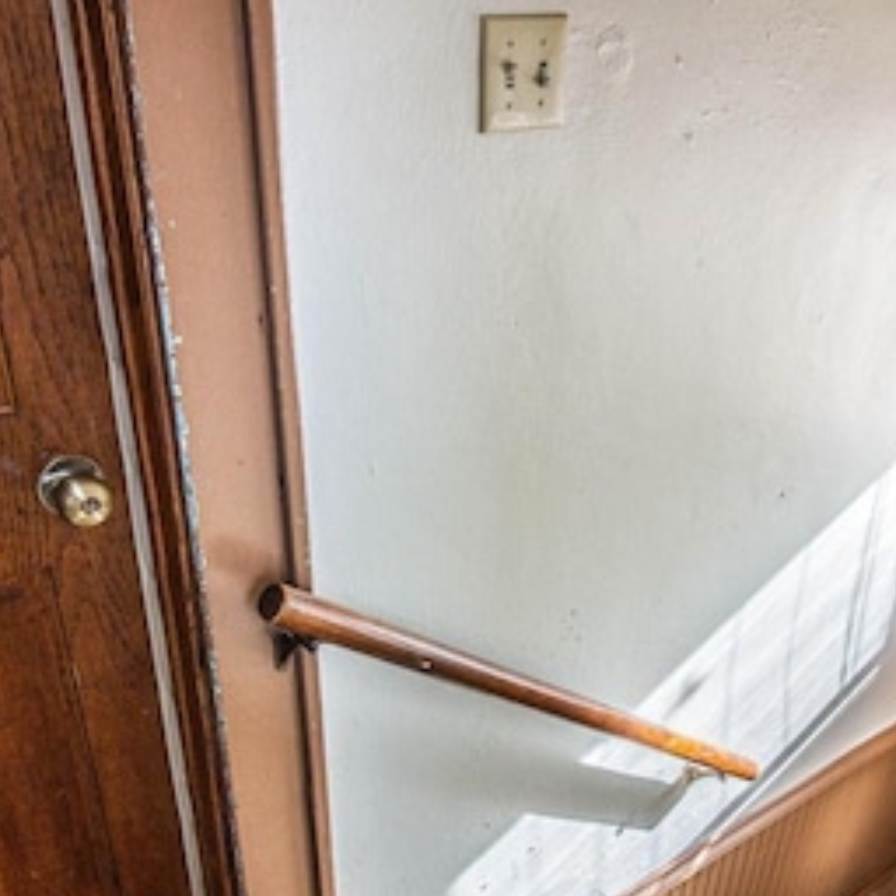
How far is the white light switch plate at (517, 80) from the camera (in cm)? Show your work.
Edge pixels: (524, 13), (524, 130)
Physical size ≈ 13.4 cm
Size in pixels = 130 - 13 = 117 px
Focal length ≈ 1060 px
Depth = focal length · physical size / size in pixels = 1060 · 13.4 / 117 = 121.4 cm
